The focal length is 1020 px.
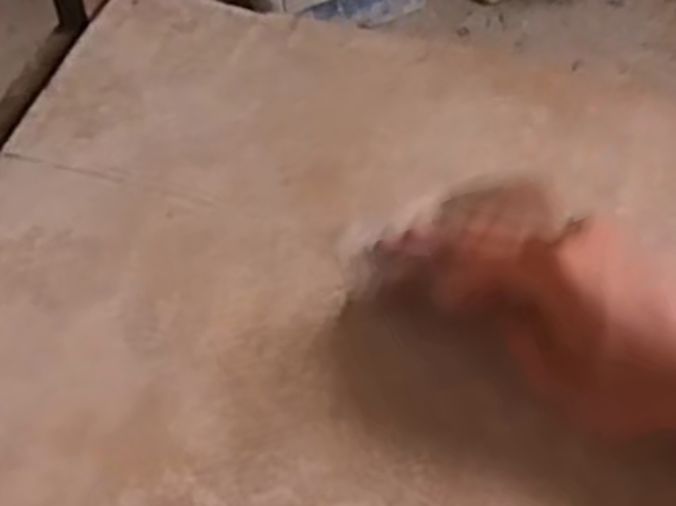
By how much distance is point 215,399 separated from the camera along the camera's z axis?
42.4 centimetres

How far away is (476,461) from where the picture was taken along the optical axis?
0.405 metres

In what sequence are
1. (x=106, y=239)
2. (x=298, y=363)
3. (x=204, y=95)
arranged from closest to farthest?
(x=298, y=363) < (x=106, y=239) < (x=204, y=95)

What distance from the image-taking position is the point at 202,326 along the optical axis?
44.5cm

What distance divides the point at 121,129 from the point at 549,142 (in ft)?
0.708

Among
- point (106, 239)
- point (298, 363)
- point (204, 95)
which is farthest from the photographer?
point (204, 95)

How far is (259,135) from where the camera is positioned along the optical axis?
1.679 feet

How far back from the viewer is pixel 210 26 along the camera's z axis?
56.5 centimetres

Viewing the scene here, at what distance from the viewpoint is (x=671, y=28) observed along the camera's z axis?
118.9 centimetres

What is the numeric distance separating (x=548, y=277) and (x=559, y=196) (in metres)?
0.095

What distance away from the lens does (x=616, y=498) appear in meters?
0.394

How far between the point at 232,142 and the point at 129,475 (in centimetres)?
18.1

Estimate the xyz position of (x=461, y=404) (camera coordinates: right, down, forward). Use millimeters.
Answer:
(51, 62, 419)

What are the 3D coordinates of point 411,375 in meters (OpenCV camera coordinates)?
(0.030, 0.050, 0.423)

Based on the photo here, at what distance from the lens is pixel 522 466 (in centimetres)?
40.4

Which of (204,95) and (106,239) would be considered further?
(204,95)

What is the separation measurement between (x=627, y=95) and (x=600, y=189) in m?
0.076

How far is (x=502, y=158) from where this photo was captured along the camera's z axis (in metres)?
0.488

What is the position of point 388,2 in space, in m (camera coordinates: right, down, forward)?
(0.060, -0.296, 1.181)

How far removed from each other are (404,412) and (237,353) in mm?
76

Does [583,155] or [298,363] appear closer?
[298,363]

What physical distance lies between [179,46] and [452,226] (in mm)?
196
